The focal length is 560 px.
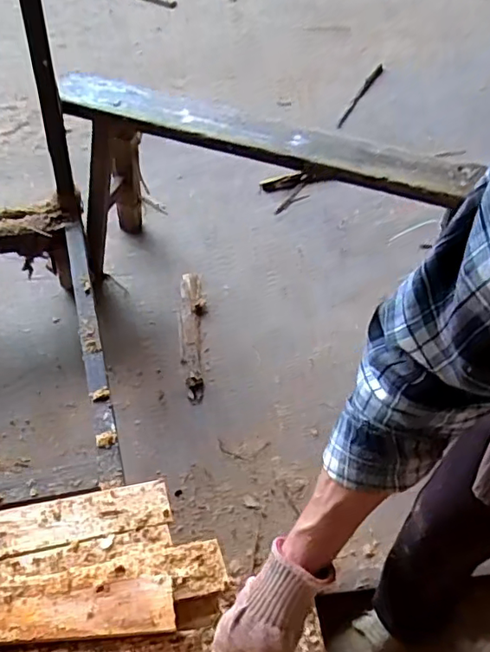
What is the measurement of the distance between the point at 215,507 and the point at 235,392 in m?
0.295

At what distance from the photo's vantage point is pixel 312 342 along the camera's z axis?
1.373m

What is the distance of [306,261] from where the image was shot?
162.2 centimetres

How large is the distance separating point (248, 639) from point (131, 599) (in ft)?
1.071

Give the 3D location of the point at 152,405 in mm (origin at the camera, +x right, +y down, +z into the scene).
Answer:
(-209, 182, 1221)

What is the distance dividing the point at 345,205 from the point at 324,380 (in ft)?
2.280

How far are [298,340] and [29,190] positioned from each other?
1.099m

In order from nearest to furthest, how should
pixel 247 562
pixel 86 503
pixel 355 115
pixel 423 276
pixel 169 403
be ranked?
pixel 423 276 → pixel 86 503 → pixel 247 562 → pixel 169 403 → pixel 355 115

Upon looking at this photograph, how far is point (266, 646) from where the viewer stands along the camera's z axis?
0.414 m

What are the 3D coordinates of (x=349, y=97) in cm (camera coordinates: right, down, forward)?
(37.7, -84.1, 224.7)

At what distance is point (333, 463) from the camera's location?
1.429ft

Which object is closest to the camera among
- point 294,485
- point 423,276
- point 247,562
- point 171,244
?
point 423,276

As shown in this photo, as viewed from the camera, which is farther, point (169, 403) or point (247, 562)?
point (169, 403)

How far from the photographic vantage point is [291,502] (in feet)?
3.507

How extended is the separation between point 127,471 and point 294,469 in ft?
1.124

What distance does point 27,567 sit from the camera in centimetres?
73.8

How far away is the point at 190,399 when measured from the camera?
1.246 metres

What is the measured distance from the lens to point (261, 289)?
1526 mm

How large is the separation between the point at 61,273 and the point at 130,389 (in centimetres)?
40.5

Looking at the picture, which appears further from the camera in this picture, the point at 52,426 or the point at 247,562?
the point at 52,426

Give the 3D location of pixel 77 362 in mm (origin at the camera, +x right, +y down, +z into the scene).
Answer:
(-397, 89, 1278)

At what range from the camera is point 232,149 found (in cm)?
117.2

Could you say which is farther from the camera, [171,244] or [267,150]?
[171,244]
